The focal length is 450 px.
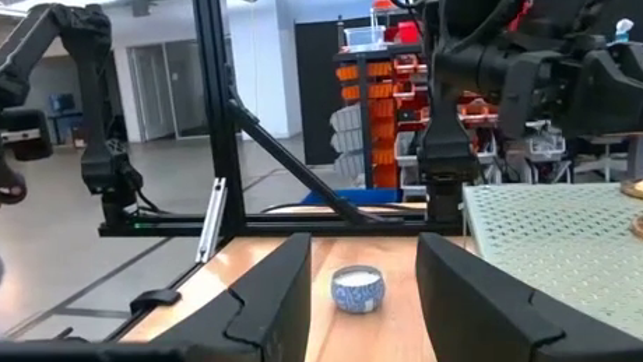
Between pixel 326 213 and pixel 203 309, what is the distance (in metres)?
0.75

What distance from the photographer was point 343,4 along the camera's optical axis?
4.98 m

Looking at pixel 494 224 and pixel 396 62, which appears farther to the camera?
pixel 396 62

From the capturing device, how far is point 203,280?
63.6 cm

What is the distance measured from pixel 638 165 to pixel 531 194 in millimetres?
2512

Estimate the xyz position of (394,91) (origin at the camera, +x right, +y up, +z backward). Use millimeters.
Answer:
(428, 523, -2651)

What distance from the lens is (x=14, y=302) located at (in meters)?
2.59

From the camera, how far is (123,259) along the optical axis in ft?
10.24

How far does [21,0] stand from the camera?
4.90 m

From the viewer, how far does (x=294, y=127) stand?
17.319ft

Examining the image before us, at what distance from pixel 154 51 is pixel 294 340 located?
5.63m

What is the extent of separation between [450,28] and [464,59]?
0.098 feet

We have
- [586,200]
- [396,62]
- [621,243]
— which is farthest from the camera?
[396,62]

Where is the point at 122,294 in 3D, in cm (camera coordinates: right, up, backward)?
(-114.3, -64.9, -258.7)

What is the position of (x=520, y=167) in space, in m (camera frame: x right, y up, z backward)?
(1.033, 0.073, -2.357)

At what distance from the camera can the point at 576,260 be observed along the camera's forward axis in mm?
287

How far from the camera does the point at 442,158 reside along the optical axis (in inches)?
26.78

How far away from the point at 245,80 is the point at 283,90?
45.7 cm

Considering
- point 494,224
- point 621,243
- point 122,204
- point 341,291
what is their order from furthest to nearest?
point 122,204 → point 341,291 → point 494,224 → point 621,243

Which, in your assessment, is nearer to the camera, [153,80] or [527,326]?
[527,326]

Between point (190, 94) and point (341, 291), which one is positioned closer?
point (341, 291)

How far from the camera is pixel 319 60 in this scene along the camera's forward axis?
4.66 m

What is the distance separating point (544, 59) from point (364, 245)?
1.553ft
